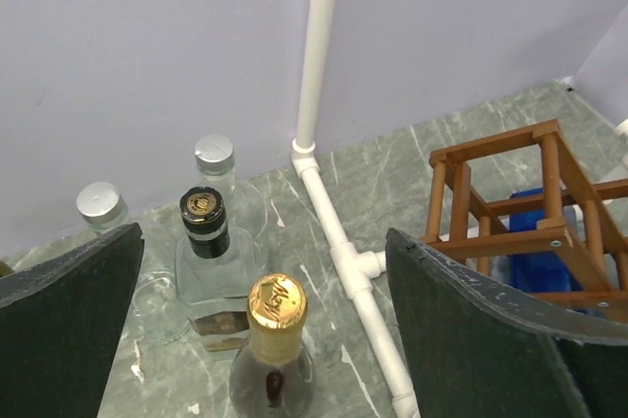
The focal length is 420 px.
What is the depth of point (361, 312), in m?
0.497
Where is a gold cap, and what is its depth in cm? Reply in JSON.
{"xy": [277, 303], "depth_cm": 19.1}
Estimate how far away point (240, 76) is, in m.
0.496
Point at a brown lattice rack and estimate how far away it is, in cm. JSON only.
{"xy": [623, 300], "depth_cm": 35.7}
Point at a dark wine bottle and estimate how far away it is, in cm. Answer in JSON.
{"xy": [285, 391], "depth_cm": 29.2}
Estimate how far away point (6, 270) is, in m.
0.343
